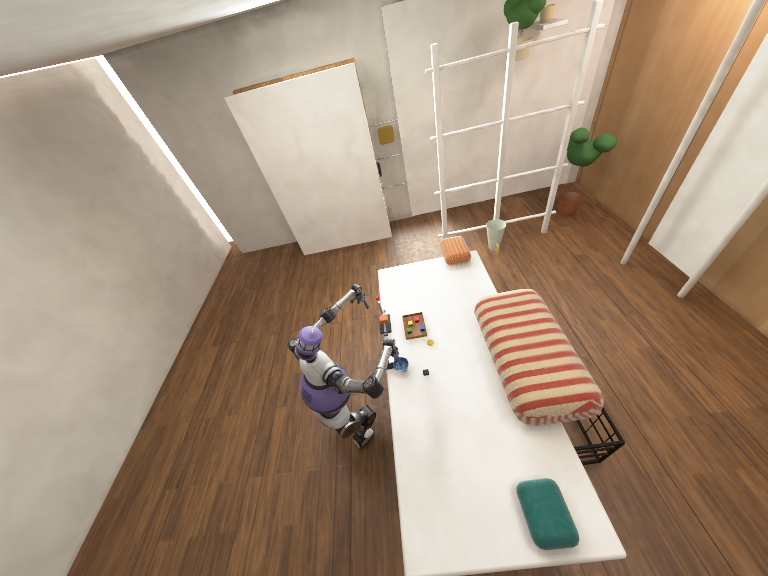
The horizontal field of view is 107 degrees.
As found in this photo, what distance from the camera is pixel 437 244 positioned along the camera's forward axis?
440.0 centimetres

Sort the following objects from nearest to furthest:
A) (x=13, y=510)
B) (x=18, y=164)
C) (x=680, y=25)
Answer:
(x=13, y=510)
(x=18, y=164)
(x=680, y=25)

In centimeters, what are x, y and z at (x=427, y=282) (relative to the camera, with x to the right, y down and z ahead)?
(42.4, -5.4, 280.0)

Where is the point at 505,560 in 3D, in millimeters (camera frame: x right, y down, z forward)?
(593, 1330, 1401)

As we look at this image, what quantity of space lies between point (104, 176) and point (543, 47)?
17.881 feet

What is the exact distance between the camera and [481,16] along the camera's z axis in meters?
3.246

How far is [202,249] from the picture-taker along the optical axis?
476.8cm

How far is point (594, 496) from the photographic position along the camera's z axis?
4.912 ft

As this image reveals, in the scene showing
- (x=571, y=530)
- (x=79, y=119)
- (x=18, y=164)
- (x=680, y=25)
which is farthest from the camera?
(x=79, y=119)

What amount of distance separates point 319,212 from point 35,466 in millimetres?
3726

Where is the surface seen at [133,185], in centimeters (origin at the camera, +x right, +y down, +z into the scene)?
(-324.2, -132.7, 371.6)

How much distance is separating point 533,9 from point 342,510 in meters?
4.847

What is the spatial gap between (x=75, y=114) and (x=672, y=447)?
648.7 cm

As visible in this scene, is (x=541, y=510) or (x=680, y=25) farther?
(x=680, y=25)

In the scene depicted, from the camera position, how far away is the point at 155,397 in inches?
136.01

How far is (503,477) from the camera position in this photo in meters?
1.628

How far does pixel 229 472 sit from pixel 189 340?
2.094 metres

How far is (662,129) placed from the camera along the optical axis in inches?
124.63

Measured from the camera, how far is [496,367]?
194.0 cm

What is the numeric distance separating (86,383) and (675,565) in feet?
15.975

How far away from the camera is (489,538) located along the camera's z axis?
4.811 ft

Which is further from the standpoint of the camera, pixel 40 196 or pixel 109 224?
pixel 109 224

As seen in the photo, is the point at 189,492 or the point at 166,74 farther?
the point at 166,74
